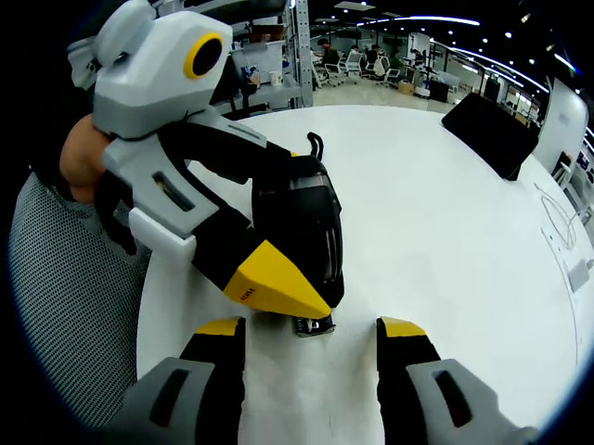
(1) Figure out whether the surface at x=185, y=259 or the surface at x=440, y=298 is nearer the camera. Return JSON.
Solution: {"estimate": "surface at x=185, y=259"}
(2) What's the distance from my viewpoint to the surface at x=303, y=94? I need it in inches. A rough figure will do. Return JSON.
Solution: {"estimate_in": 30}
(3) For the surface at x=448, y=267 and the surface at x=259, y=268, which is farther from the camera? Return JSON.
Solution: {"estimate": "surface at x=448, y=267"}
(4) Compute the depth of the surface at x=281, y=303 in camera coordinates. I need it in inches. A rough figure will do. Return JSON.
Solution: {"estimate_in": 3}
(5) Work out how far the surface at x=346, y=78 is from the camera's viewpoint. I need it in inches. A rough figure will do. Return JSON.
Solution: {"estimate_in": 128}
